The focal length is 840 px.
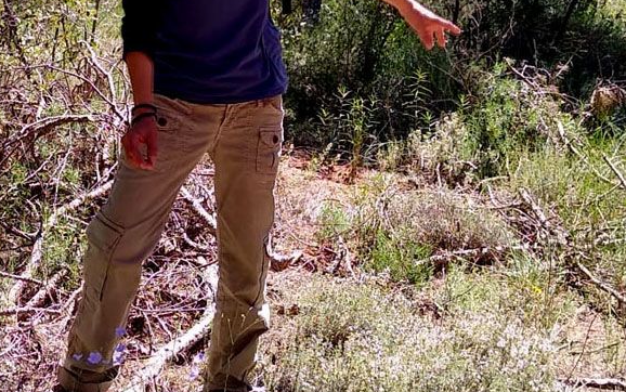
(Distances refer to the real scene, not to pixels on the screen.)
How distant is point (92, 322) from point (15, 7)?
1772mm

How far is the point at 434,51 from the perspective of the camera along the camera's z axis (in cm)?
625

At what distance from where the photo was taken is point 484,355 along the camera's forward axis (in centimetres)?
284

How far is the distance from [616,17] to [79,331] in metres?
6.51

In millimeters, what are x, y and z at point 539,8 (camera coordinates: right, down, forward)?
(1880, -1570, 7094)

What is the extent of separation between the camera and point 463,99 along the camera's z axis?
563cm

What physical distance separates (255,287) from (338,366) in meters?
0.47

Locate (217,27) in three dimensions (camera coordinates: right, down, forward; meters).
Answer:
(-0.25, -0.44, 2.18)

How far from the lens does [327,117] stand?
18.4ft

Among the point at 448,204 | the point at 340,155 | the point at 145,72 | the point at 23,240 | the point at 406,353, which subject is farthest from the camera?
the point at 340,155

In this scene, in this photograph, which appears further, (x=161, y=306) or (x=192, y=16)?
(x=161, y=306)

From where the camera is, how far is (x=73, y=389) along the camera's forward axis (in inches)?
95.8

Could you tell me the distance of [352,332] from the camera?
314cm

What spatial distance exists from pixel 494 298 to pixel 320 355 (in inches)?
35.8

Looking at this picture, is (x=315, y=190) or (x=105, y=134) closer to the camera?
(x=105, y=134)

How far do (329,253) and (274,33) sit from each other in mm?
1749

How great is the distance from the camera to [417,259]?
3.88 m

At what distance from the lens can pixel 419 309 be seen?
11.5 feet

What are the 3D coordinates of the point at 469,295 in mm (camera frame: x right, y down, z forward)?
(627, 395, 3545)

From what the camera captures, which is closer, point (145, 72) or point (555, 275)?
point (145, 72)

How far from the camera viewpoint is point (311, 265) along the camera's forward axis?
3836 millimetres

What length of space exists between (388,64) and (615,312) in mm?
3045

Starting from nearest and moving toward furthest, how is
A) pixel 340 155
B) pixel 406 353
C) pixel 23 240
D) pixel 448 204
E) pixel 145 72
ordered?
pixel 145 72
pixel 406 353
pixel 23 240
pixel 448 204
pixel 340 155
